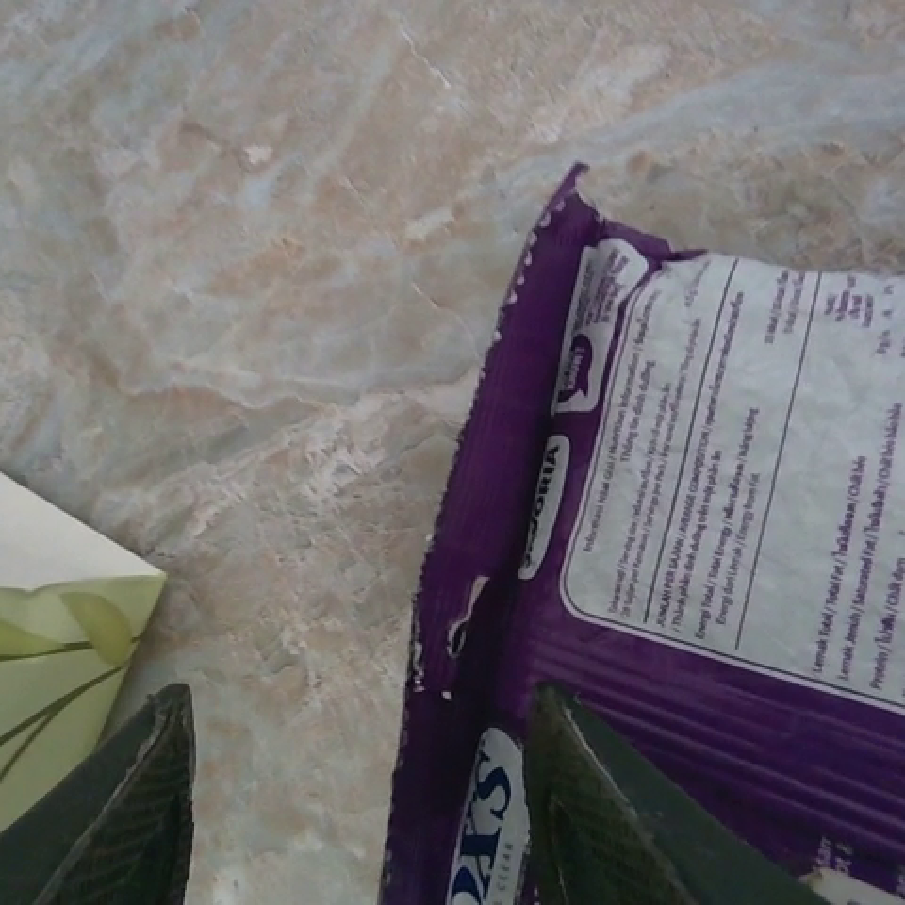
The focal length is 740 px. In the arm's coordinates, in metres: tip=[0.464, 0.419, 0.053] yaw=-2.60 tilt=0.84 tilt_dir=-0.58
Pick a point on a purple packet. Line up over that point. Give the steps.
Purple packet: at (689, 526)
Where the gripper would land: (383, 720)
Error right in the image ~ 0.041 m
Error up in the image ~ 0.024 m
Image right, in the arm's axes = (cos(yaw), sin(yaw)) = (cos(-2.60), sin(-2.60)) = (-0.857, -0.516)
Image up, in the arm's axes = (-sin(yaw), cos(yaw)) = (0.516, -0.857)
Move = error right * image right + error up * image up = 0.041 * (-0.857, -0.516) + 0.024 * (0.516, -0.857) = (-0.023, -0.042) m
Target = tip + move = (0.464, 0.419) + (-0.023, -0.042) = (0.441, 0.377) m
Distance to move = sqrt((-0.023)**2 + (-0.042)**2) = 0.048 m
Lined up before the move (within 0.02 m)? 0.048 >= 0.02, so no
